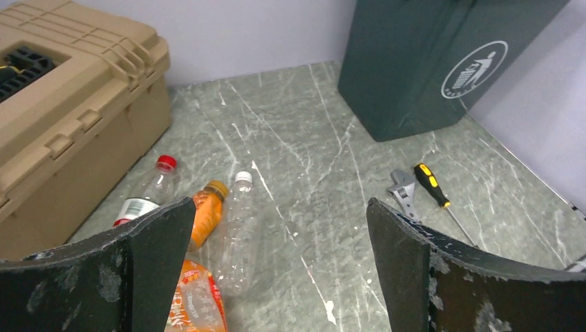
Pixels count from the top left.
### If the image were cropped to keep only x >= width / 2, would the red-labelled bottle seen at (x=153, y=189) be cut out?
Yes.

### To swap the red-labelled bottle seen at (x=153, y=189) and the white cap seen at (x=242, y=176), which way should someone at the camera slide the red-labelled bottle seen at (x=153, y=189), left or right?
Right.

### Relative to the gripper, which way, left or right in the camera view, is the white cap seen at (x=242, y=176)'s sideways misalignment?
Left.

